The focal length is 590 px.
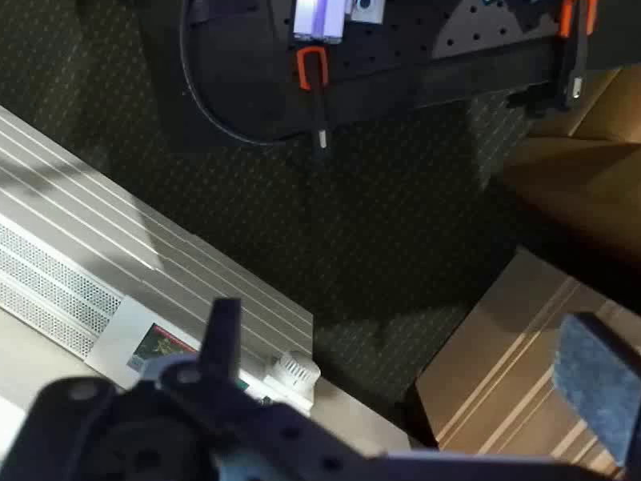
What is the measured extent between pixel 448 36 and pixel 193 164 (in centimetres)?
90.1

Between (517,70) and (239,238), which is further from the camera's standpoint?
(239,238)

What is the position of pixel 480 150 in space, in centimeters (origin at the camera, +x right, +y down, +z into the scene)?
(36.6, -20.7, 136.8)

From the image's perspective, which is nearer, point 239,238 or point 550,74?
point 550,74

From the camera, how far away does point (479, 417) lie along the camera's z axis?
1084 millimetres

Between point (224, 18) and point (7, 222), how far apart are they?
42.9 centimetres

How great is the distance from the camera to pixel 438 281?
1.424m

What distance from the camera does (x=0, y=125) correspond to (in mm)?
1135

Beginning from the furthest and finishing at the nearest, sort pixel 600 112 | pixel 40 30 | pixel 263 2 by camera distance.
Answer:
pixel 40 30 > pixel 600 112 > pixel 263 2

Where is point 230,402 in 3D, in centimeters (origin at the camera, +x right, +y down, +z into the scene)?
(-1.6, 2.9, 10.4)

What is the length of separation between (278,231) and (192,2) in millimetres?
854

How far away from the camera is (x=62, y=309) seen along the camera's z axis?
0.810m

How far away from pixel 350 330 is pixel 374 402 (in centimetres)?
20.4

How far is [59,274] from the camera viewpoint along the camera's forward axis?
80.0 cm

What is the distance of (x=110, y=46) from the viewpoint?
4.395 ft

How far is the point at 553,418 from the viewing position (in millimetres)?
881

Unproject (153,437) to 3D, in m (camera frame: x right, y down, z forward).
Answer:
(-0.032, 0.037, 0.109)

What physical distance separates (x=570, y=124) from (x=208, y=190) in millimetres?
792

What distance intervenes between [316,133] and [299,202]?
2.658 feet

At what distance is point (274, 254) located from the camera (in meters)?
1.430

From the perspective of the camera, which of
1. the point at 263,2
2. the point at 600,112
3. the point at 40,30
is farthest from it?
the point at 40,30

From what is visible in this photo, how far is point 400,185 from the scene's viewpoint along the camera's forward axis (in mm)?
1388

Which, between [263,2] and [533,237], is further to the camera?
[533,237]
